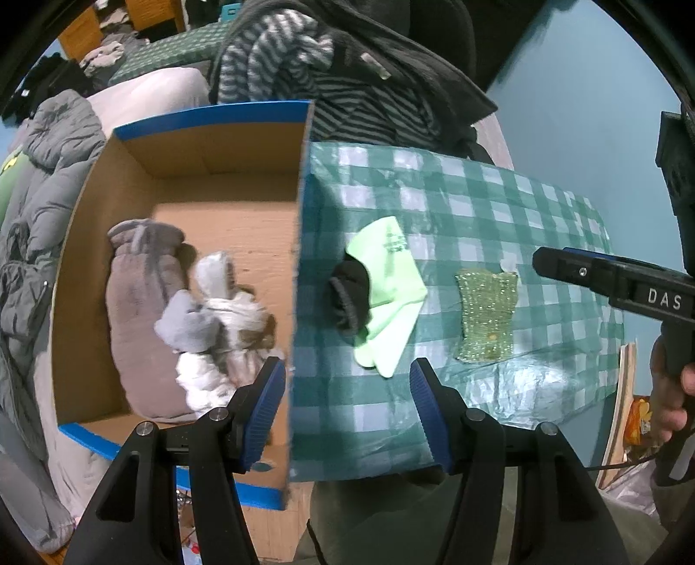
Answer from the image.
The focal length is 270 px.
Prompt: Estimate depth: the point at <354, 124>.
Response: 0.447 metres.

Prompt: What's farther from the viewpoint: the point at <213, 225> or the point at <171, 385>?
Response: That would be the point at <213, 225>.

Prompt: Find the depth of the point at <293, 193>.
Response: Its depth is about 0.277 metres.

Prompt: How far is the point at <233, 367> from where the picture was taken?
Response: 0.210 metres or so.

Prompt: Please identify which of the point at <228, 209> and the point at <250, 348> is nearest the camera.
Response: The point at <250, 348>, by the look of it.

Prompt: So how far is the point at <293, 193> from the point at <250, 348>?
Response: Estimated: 0.171 metres.

